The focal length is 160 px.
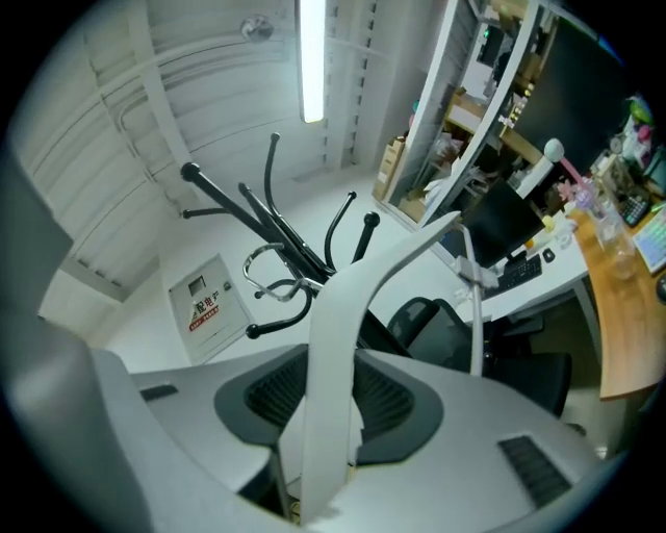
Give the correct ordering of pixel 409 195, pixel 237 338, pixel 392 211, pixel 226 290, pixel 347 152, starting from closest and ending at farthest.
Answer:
pixel 237 338, pixel 226 290, pixel 409 195, pixel 392 211, pixel 347 152

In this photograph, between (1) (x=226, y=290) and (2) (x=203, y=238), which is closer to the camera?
(1) (x=226, y=290)

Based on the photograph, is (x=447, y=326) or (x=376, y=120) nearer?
(x=447, y=326)

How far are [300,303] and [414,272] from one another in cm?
97.8

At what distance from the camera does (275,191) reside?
1685mm

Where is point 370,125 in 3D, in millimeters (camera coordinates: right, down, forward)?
(517, -1832, 1657)

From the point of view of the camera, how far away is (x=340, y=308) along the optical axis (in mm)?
111

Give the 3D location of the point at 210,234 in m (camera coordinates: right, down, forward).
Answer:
(-0.961, -0.232, 1.063)

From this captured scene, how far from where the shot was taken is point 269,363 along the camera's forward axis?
0.241 ft

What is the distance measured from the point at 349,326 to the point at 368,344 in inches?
5.24

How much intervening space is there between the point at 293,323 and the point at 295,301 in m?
0.681

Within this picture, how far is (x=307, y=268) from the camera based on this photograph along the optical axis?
24.0 cm

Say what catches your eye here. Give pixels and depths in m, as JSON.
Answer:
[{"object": "rack", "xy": [276, 225], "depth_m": 0.297}]

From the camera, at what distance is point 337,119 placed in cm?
146.1

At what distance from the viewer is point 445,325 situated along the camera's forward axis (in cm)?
75.9

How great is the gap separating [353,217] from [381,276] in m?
1.499

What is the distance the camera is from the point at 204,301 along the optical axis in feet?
2.653

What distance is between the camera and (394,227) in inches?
59.50
